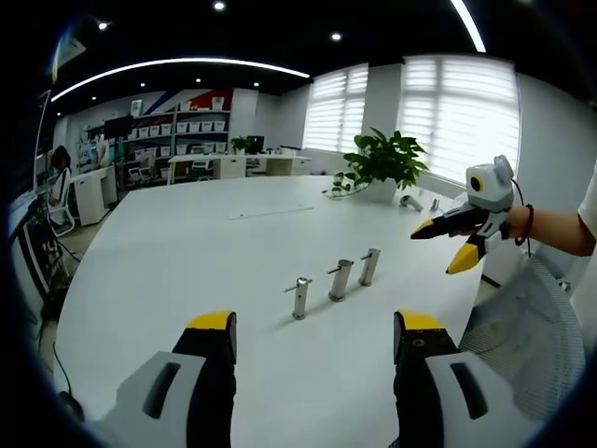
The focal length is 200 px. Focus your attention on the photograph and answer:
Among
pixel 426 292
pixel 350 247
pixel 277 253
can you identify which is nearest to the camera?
pixel 426 292

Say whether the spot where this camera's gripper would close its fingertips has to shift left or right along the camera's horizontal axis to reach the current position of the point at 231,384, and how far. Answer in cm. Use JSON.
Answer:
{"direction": "left", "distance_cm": 4.0}

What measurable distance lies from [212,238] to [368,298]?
0.35 meters

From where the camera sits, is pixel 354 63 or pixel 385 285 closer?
pixel 385 285

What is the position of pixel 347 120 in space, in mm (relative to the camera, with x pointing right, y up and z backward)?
(626, 1899, -3101)

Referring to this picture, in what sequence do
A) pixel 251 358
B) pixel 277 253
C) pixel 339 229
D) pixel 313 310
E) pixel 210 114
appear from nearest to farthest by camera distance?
pixel 251 358 → pixel 313 310 → pixel 277 253 → pixel 339 229 → pixel 210 114

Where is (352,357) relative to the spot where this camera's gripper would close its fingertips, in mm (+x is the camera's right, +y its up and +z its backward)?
(43, -94, -76)

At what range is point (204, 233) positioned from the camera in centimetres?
42.1

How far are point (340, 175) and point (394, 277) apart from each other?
68.1 cm

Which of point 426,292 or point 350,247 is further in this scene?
point 350,247

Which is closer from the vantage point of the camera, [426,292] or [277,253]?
[426,292]

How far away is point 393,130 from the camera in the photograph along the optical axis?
237.1 centimetres

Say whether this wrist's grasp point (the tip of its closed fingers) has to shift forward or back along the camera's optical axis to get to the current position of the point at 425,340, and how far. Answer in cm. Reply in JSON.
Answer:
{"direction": "back", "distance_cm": 4.4}

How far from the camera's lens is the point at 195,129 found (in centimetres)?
382.1

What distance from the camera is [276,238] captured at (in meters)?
0.45

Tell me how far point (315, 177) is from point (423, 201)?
744mm

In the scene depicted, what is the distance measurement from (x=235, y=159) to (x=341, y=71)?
8.776 ft

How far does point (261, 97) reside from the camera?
4503mm

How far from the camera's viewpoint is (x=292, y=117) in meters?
4.37

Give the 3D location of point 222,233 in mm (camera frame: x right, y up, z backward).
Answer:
(-214, -14, -436)

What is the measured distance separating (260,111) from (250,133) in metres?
0.70

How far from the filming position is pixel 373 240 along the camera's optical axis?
502 mm

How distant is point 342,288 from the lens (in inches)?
10.97

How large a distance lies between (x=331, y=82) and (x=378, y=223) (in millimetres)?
3926

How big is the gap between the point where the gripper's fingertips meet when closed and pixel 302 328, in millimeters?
135

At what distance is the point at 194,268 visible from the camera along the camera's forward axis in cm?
30.2

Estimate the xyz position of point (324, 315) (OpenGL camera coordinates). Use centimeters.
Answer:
(1.6, -12.2, -25.3)
